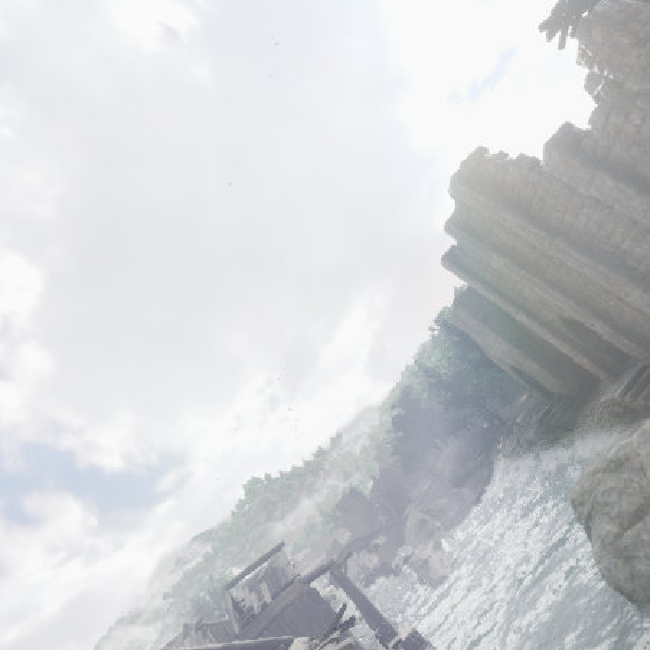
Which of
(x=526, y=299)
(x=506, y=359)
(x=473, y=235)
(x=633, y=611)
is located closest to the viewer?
(x=633, y=611)

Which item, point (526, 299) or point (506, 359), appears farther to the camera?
point (506, 359)

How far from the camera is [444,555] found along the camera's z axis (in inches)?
1606

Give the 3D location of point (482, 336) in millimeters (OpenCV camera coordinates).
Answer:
(12459, 657, 37918)

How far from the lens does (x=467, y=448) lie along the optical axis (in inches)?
2329

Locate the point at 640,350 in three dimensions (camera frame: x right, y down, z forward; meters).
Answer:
(14.96, 1.06, 23.06)

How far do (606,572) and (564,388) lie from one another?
73.0 ft

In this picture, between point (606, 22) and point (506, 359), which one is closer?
point (606, 22)

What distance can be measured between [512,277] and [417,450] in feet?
160

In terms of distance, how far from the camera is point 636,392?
75.7ft

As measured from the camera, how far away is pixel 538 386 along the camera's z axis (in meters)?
38.2

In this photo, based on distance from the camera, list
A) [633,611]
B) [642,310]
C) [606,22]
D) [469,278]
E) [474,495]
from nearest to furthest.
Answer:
[606,22] < [633,611] < [642,310] < [469,278] < [474,495]

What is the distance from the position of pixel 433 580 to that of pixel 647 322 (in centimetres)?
2829

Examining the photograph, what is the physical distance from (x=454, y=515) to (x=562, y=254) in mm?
41075

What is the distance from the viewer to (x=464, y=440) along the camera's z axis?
5989 centimetres

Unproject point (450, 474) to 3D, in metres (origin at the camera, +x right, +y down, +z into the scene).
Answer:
(15.30, 18.09, 59.90)

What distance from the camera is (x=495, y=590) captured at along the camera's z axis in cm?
2593

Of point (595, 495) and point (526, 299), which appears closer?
point (595, 495)

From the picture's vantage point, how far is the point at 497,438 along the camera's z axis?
52376mm

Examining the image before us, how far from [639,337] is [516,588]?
43.5 feet

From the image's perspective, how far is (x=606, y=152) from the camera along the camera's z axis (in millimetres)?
15600

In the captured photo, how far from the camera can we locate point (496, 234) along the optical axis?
81.2 feet

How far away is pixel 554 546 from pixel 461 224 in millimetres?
16750
